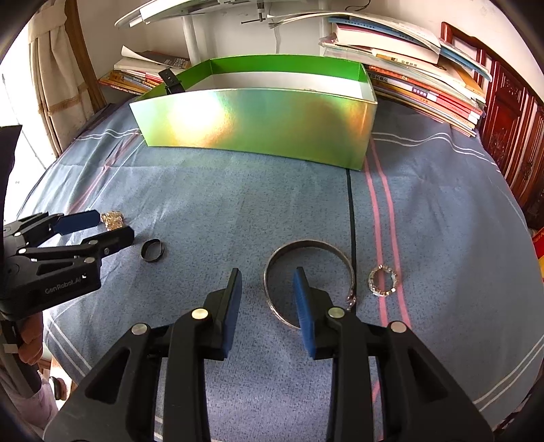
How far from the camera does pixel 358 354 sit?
0.053 metres

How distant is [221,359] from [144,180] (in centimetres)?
20.9

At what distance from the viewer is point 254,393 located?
0.087m

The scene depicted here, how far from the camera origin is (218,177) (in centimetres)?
19.4

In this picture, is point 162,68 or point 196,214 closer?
point 196,214

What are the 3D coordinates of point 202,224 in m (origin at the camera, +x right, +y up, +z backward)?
(-0.053, -0.003, -0.163)

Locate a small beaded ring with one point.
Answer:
(383, 281)

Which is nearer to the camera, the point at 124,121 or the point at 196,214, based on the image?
the point at 196,214

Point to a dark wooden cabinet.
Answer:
[517, 136]

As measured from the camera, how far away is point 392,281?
121 millimetres

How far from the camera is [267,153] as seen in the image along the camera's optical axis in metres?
0.203

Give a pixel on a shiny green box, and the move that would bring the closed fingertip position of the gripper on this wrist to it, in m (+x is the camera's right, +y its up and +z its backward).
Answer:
(258,126), offset (-0.010, 0.123, -0.049)

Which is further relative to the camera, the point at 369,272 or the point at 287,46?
the point at 287,46

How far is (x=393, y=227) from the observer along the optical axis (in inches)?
5.72

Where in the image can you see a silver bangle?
(308,245)

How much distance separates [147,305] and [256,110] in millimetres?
179

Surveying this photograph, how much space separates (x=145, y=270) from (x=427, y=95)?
0.465 meters

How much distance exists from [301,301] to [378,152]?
0.622ft

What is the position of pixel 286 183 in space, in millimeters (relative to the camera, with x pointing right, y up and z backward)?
(15, 33, -182)

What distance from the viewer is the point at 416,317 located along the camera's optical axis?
0.336 ft

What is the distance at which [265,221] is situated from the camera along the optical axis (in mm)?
160
